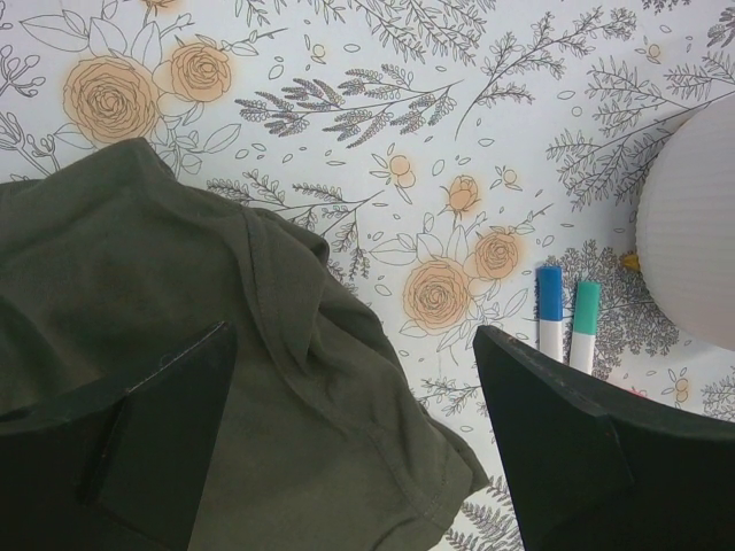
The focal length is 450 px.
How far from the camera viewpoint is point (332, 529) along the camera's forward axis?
8.53 inches

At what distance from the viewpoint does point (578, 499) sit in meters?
0.082

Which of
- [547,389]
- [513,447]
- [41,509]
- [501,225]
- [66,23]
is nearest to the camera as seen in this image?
[41,509]

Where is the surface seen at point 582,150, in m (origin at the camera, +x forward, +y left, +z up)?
(0.255, -0.128, 0.074)

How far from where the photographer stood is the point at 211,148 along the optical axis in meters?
0.210

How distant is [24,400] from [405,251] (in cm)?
18.0

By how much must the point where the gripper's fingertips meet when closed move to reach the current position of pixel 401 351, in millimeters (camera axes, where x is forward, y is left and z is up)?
(95, -25, -21)

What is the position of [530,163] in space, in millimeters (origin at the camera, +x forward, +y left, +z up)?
(249, -95, 64)

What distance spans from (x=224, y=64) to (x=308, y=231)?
87 mm

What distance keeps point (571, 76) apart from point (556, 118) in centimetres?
2.5

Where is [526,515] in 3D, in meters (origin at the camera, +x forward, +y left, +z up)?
(0.107, -0.040, -0.057)

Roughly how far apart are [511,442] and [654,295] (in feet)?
0.620

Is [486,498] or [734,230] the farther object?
[486,498]

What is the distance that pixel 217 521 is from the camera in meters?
0.200

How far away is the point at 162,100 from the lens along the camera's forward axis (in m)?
0.203

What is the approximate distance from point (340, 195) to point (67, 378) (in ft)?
0.472

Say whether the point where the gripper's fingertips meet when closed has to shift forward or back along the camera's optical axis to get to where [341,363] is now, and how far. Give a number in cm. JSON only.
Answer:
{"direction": "forward", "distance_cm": 4.1}

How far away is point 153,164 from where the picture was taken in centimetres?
18.1

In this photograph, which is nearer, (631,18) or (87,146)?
(87,146)

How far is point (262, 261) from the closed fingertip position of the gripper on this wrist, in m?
0.055

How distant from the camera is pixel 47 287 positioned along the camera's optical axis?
0.586 feet

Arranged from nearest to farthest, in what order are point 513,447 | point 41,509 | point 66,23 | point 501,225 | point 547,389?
point 41,509 < point 547,389 < point 513,447 < point 66,23 < point 501,225

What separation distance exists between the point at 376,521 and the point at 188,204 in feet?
0.579

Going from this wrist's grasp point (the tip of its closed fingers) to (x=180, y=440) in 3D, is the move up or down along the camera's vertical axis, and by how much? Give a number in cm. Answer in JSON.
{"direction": "down", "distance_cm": 2.0}

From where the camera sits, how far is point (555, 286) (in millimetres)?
252

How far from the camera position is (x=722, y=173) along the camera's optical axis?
0.659 ft

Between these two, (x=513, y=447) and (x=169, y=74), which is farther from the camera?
(x=169, y=74)
